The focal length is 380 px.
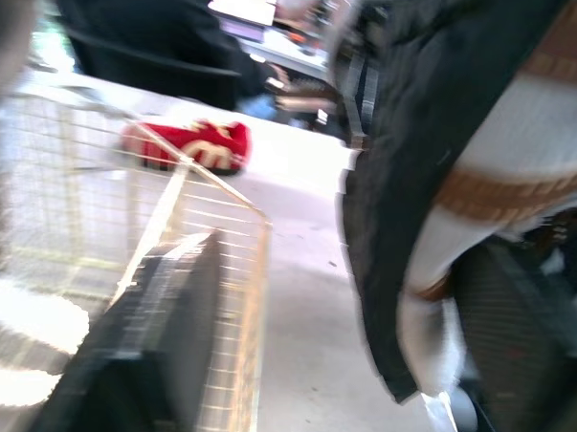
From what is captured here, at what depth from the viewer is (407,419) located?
11.15 inches

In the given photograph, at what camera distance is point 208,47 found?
805 millimetres

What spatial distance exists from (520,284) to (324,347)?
0.887 ft

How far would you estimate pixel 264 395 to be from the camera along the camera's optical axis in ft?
0.879

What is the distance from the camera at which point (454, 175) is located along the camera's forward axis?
0.215 feet

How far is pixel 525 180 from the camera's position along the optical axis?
2.49 inches

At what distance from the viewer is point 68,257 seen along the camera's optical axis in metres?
0.304

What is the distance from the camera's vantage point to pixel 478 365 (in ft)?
0.242

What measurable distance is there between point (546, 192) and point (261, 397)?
249 mm

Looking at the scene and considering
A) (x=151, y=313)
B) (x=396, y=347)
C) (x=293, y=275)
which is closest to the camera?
(x=151, y=313)

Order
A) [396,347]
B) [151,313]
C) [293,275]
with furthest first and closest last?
[293,275] > [396,347] > [151,313]

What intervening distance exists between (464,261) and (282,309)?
0.270m

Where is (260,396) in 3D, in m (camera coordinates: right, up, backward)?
(-0.019, -0.128, -0.266)

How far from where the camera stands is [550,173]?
2.45 inches

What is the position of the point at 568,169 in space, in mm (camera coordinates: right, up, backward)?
(47, 8, -62)

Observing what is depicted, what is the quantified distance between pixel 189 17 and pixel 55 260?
2.143ft

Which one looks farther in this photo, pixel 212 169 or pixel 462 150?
pixel 212 169

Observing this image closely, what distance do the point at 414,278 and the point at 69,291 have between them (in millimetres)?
284

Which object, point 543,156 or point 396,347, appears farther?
point 396,347

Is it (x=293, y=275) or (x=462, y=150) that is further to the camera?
(x=293, y=275)

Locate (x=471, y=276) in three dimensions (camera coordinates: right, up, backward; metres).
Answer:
(0.038, -0.013, -0.078)

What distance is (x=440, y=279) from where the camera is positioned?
0.262ft
